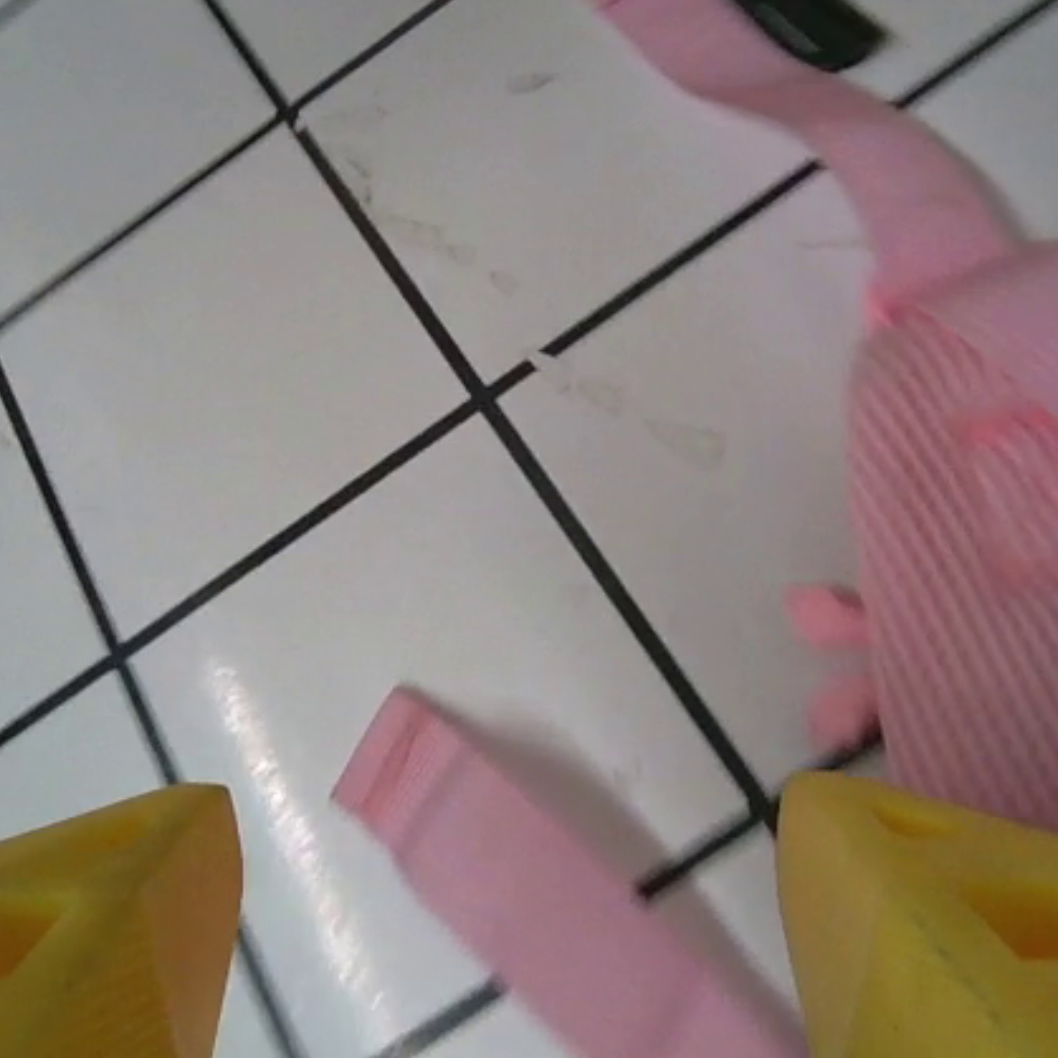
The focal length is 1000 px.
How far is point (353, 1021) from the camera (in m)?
0.186
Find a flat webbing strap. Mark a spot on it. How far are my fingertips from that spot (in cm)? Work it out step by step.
Where the fingertips would meet: pixel (502, 832), depth: about 9.3 cm
Flat webbing strap: pixel (545, 871), depth: about 18.2 cm
Forward = object depth - fingertip depth = 18.2 - 9.3 = 8.9 cm
Right of the fingertips: about 1.0 cm
Down from the fingertips: about 4.0 cm
Straight-line distance = sqrt(forward^2 + right^2 + down^2) = sqrt(8.9^2 + 1.0^2 + 4.0^2) = 9.8 cm
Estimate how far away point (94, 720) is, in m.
0.220
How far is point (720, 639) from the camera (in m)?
0.188
